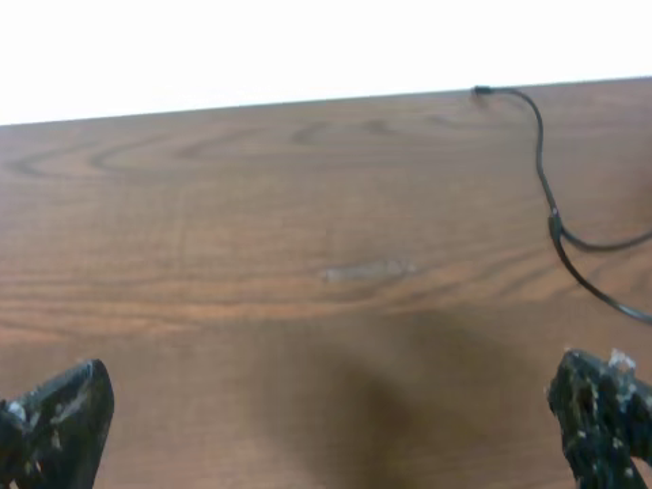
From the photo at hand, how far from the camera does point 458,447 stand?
27.8cm

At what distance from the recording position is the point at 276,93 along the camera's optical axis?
580 millimetres

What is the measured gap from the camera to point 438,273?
375 millimetres

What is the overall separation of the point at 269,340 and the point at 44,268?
0.227 meters

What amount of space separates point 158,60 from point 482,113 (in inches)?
16.02

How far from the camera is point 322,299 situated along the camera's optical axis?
360mm

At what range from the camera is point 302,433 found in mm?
287

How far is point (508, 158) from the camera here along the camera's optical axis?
0.483m

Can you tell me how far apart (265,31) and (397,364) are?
0.416 meters

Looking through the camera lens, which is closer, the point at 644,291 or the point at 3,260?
the point at 644,291

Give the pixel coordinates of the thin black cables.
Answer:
(539, 162)

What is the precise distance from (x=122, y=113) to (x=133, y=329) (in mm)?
357

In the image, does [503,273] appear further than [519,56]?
No

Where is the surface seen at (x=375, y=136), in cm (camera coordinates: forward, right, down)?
(52.3, 5.9, -12.8)

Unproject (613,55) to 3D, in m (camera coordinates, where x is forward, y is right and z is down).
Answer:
(0.578, 0.379, -0.250)

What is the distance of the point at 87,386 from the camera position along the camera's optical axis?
8.6 centimetres

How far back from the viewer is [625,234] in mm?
399
